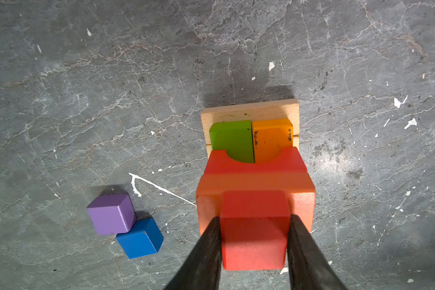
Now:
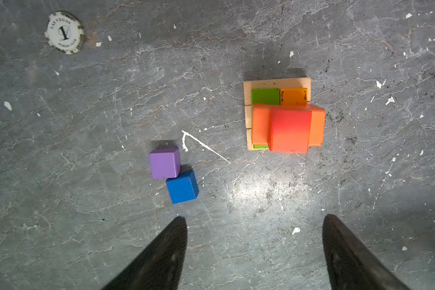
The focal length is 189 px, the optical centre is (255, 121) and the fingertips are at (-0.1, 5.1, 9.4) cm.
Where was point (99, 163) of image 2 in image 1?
[31, 214]
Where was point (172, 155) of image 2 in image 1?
[118, 208]
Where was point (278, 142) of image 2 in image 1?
[233, 258]
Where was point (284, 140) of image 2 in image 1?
[242, 256]
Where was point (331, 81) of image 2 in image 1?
[329, 102]
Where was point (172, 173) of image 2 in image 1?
[122, 227]
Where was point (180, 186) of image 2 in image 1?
[135, 241]
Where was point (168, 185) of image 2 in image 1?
[120, 241]
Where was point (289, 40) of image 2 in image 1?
[267, 46]
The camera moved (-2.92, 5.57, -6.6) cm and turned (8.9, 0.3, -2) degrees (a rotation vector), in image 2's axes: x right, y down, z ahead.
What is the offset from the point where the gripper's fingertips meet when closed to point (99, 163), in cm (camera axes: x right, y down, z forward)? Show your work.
In image 1: (31, 214)
Lens distortion: small
Without the rotation = (31, 214) rotated by (-8.9, -0.3, 2) degrees = (4, 246)
Disparity in x = 4 - 99 = -95 px
Pixels from centre = 4 - 255 = -251 px
Depth = (focal length * move right - pixels from centre * move ahead) / disparity = (189 * (-2.92) - (-251) * (-6.6)) / (-95) = (-551.88 - 1656.6) / (-95) = -2208.48 / (-95) = 23.2 cm
Right of the camera: about -19.3 cm
Down from the camera: about 4.9 cm
Offset = (right, down, depth) - fingertips = (-19.3, 4.9, 23.2) - (-0.1, 5.1, 9.4) = (-19.2, -0.2, 13.8) cm
Between the fingers? no
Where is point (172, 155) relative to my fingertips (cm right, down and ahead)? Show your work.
In image 1: (118, 208)
Lens distortion: small
Without the rotation = (118, 208) rotated by (-8.9, -0.3, 2) degrees = (100, 242)
Disparity in y = 242 - 155 = 87 px
Pixels from centre = 242 - 121 = 121 px
Depth = (focal length * move down - pixels from centre * move ahead) / disparity = (189 * 5.57 - 121 * (-6.6)) / 87 = (1052.73 - (-798.6)) / 87 = 1851.33 / 87 = 21.3 cm
Right of the camera: about -9.3 cm
Down from the camera: about 3.6 cm
Offset = (right, down, depth) - fingertips = (-9.3, 3.6, 21.3) - (-0.1, 5.1, 9.4) = (-9.2, -1.5, 11.9) cm
Between the fingers? no
